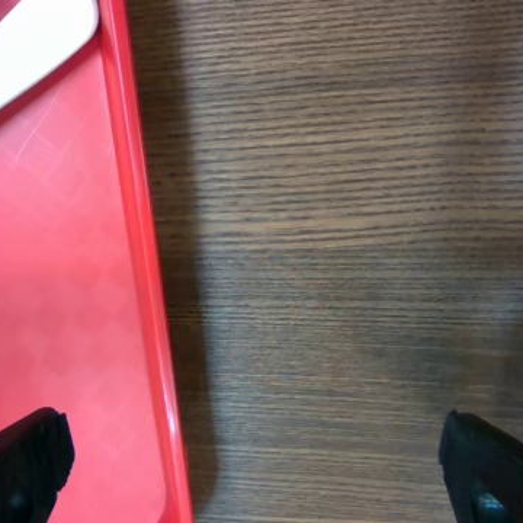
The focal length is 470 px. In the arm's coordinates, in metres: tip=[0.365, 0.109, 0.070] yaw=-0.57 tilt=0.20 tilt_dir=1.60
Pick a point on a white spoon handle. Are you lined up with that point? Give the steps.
White spoon handle: pixel (45, 28)
Where the gripper would land: (281, 299)
Gap right in the image ≈ -0.074 m
Gap up in the image ≈ 0.089 m
Image right, in the arm's axes = (cos(yaw), sin(yaw)) = (cos(-0.57), sin(-0.57)) = (0.842, -0.540)
Image up, in the arm's axes = (-sin(yaw), cos(yaw)) = (0.540, 0.842)
Move = gap right × image right + gap up × image up = -0.074 × (0.842, -0.540) + 0.089 × (0.540, 0.842) = (-0.014, 0.115) m
New position = tip + move = (0.365, 0.109) + (-0.014, 0.115) = (0.351, 0.224) m
Distance to move = √((-0.014)² + 0.115²) = 0.116 m
Lined up (within 0.02 m)? 0.116 ≥ 0.02, so no
